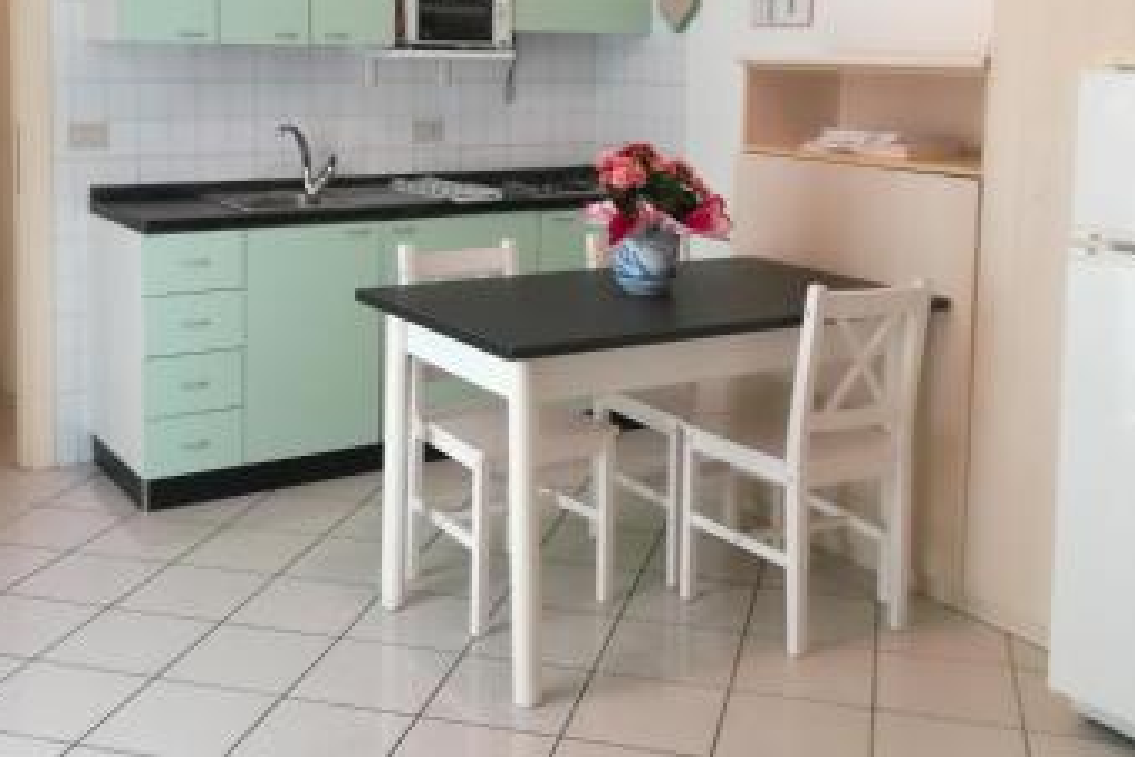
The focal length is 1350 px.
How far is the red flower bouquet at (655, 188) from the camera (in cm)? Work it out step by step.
Edge pixels: (595, 207), (727, 207)
Actual size: about 32.5 cm
Apparent size = 727 - 595 = 132 px
Depth = focal length * actual size / apparent size = 1350 * 32.5 / 132 = 332.4 cm
